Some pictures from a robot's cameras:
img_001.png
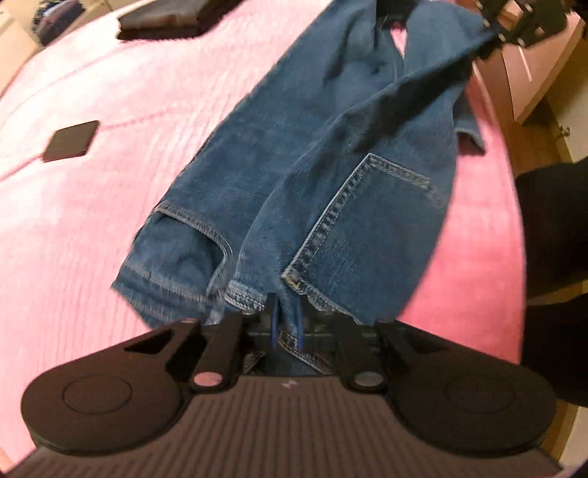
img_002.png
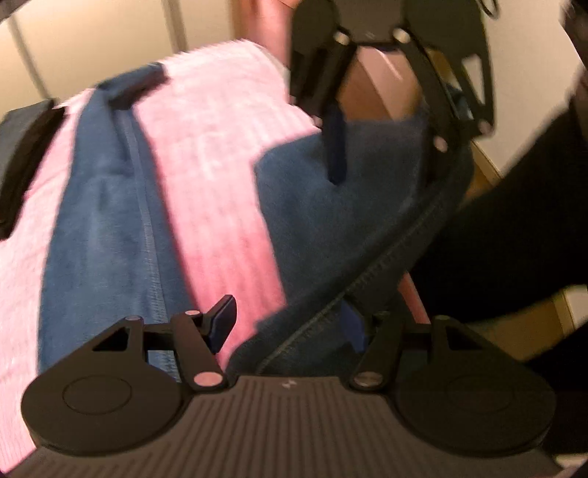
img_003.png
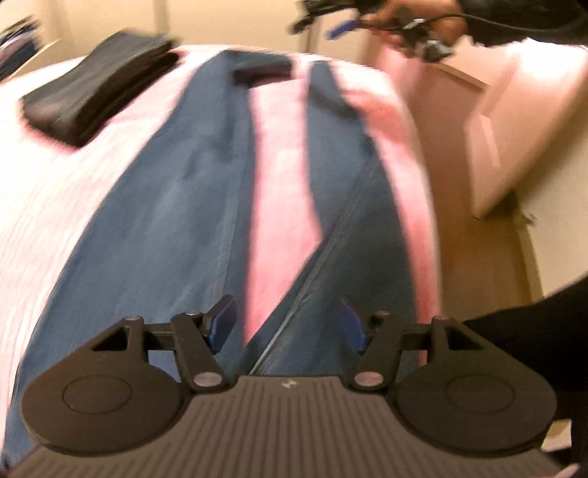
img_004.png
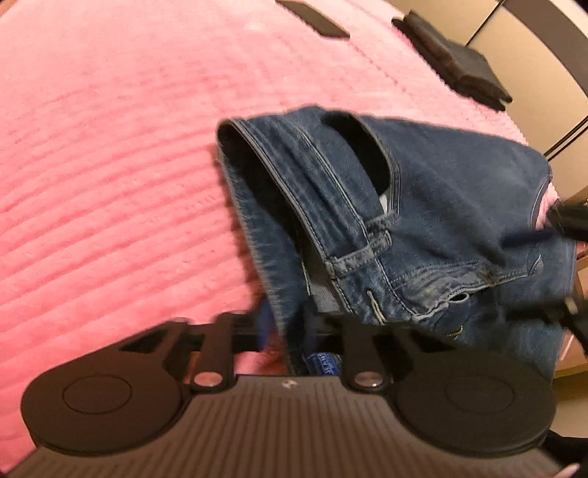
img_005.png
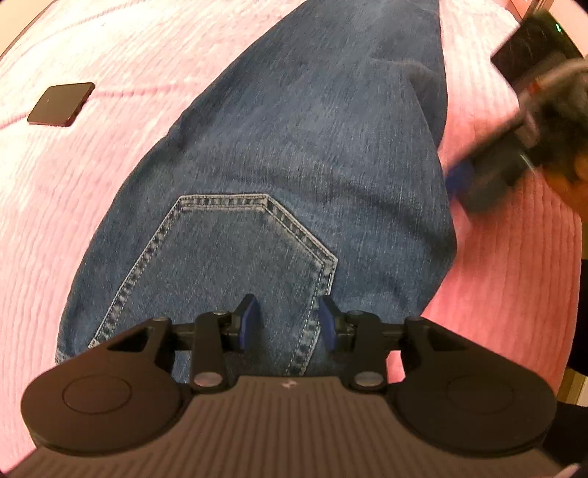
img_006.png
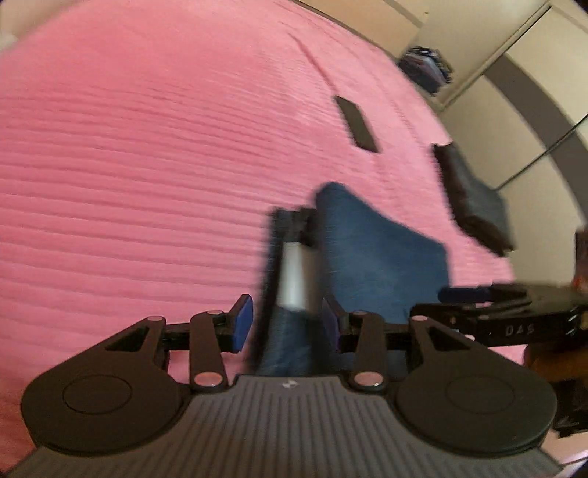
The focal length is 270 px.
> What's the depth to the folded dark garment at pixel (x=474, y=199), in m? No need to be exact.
0.63 m
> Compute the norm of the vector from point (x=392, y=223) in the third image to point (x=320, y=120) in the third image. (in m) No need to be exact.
0.20 m
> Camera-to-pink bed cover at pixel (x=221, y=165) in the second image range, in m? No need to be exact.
0.29 m
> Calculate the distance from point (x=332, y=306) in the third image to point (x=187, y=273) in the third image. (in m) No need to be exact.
0.15 m
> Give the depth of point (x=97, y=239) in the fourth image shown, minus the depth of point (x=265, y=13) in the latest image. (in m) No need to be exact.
-0.60 m
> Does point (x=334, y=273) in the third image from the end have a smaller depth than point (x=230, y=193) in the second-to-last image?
Yep
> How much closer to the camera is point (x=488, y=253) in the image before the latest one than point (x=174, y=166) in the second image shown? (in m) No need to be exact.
0.10 m
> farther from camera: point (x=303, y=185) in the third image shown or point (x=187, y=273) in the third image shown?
Point (x=303, y=185) in the third image shown
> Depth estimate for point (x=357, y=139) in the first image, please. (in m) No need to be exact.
0.25 m
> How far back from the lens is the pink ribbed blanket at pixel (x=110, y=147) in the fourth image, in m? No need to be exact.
0.17 m
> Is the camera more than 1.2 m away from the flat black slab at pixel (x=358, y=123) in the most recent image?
Nope
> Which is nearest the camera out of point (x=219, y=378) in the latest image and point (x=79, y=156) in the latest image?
Point (x=219, y=378) in the latest image
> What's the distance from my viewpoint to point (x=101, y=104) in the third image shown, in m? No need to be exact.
0.36 m
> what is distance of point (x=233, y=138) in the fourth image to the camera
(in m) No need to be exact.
0.18 m
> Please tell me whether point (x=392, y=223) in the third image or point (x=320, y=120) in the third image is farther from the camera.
Point (x=320, y=120) in the third image
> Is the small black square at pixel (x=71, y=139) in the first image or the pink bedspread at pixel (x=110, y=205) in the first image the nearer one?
The pink bedspread
